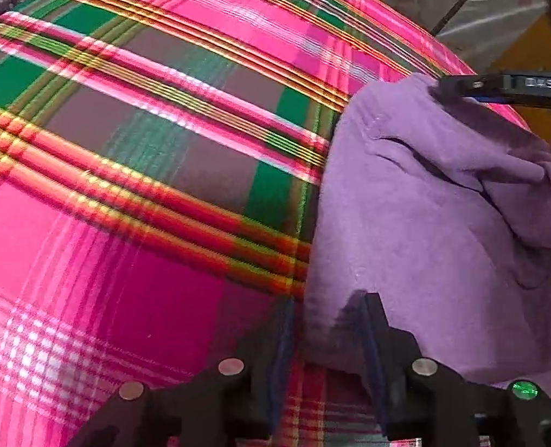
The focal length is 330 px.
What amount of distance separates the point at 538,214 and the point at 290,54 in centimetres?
23.5

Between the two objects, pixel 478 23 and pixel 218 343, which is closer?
pixel 218 343

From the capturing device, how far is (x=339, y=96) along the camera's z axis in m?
0.23

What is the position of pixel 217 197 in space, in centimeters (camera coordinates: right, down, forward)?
(-2.6, -1.1, 14.5)

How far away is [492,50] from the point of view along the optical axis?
1347 mm

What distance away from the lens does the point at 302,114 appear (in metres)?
0.20

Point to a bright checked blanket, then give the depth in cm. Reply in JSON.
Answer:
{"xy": [104, 182], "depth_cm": 12.5}

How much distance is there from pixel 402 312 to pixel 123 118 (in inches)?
6.39

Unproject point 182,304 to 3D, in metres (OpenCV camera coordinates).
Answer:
(-0.035, 0.029, 0.116)

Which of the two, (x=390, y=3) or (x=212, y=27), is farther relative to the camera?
(x=390, y=3)

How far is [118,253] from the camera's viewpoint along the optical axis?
11.5 cm

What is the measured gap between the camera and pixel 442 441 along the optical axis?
0.164 ft

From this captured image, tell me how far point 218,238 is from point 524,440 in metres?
0.12

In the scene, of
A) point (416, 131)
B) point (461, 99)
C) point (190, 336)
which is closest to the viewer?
point (190, 336)

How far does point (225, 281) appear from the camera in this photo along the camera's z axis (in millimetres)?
127

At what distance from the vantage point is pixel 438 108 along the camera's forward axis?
230 millimetres

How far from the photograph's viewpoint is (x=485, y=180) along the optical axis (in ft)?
0.73
